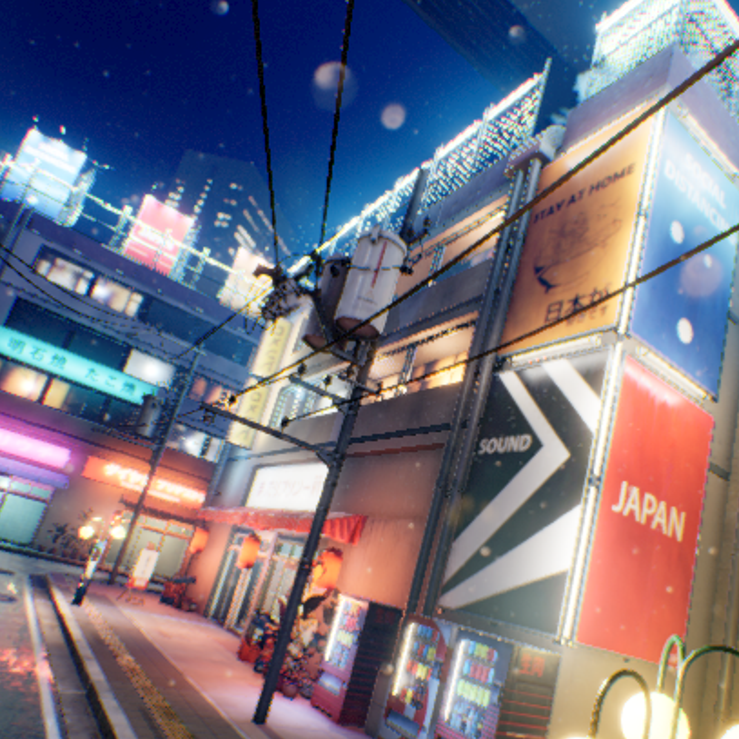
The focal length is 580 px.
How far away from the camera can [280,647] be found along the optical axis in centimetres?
850

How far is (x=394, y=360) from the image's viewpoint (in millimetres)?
16361

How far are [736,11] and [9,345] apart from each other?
112 ft

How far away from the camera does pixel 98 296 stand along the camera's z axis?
33201mm

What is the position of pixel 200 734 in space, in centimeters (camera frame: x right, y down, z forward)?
(-214, 465, 702)

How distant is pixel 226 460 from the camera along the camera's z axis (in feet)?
76.4

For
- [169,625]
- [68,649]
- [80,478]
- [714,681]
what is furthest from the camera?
[80,478]

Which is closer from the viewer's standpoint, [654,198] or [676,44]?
[654,198]

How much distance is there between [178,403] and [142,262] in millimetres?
13374

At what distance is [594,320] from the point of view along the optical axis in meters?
9.10

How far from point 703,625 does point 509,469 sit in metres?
4.20

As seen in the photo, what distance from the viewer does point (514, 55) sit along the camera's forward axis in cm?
2746

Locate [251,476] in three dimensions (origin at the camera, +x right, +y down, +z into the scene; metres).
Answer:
(-4.16, 3.95, 20.83)

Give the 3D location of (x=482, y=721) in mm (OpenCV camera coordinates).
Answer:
(1435, 4527, 6810)

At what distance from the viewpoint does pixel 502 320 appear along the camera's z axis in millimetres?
11201

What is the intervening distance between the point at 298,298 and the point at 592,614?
6.39 meters

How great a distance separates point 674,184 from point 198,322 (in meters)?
29.7

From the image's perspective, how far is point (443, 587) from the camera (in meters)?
9.33

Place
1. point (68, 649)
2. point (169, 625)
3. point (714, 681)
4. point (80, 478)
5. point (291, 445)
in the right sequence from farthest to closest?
point (80, 478) → point (291, 445) → point (169, 625) → point (68, 649) → point (714, 681)

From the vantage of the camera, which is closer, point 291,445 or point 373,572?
point 373,572

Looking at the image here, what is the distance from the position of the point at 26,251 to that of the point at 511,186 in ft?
89.3

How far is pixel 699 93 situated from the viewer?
36.5 feet

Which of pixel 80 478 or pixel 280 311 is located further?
pixel 80 478
